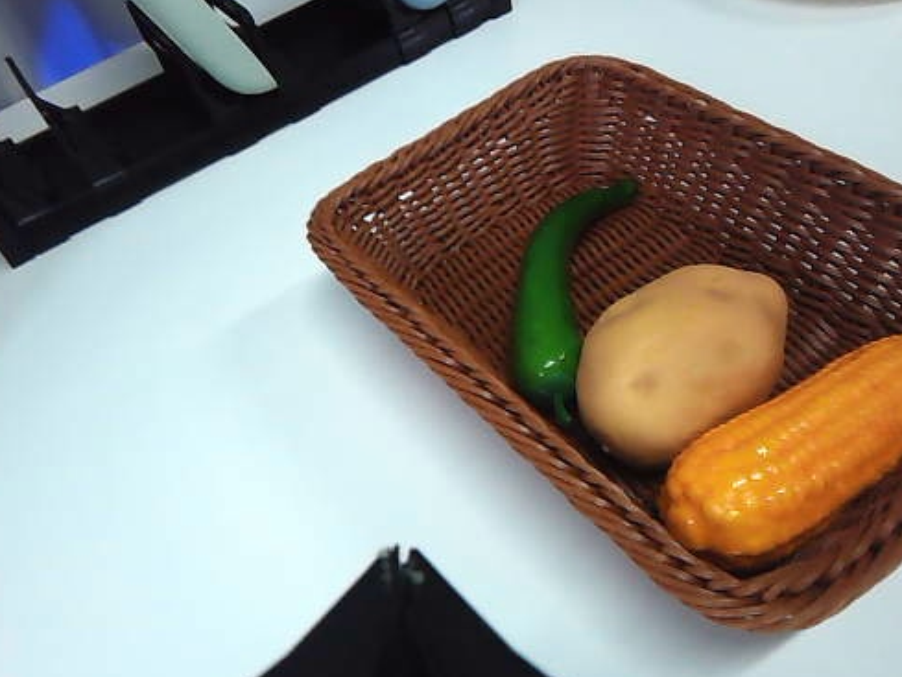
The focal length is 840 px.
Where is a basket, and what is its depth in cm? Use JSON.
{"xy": [434, 214], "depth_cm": 43.9}
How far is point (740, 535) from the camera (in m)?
0.27
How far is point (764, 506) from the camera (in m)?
0.27
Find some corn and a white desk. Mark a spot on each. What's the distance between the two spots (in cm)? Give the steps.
Corn: at (816, 449), depth ≈ 27.9 cm
White desk: at (131, 445), depth ≈ 43.2 cm
Difference across the image ≈ 27.6 cm
Depth difference = 43.2 - 27.9 = 15.3 cm
Straight-line distance = √(difference across the image² + depth difference²) = √(27.6² + 15.3²) = 31.6 cm
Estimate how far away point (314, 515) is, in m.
0.38
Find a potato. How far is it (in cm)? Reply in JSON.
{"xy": [681, 356], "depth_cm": 30.1}
